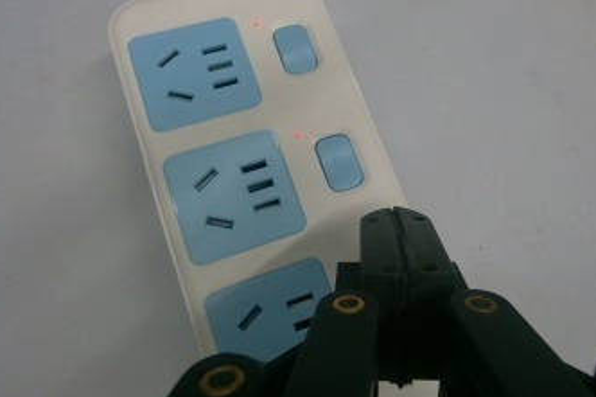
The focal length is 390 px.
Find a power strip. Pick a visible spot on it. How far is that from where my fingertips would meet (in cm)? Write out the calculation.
Where the fingertips would meet: at (392, 238), depth ~ 11.2 cm
Power strip: at (271, 173), depth ~ 11.8 cm
Ahead = object depth - fingertip depth = 11.8 - 11.2 = 0.6 cm
Right of the fingertips ~ -3.6 cm
Down from the fingertips ~ -1.9 cm
Straight-line distance = sqrt(ahead**2 + right**2 + down**2) = sqrt(0.6**2 + (-3.6)**2 + (-1.9)**2) = 4.1 cm
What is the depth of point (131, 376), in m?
0.126
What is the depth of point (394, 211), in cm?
11.0
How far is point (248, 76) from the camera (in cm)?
12.3
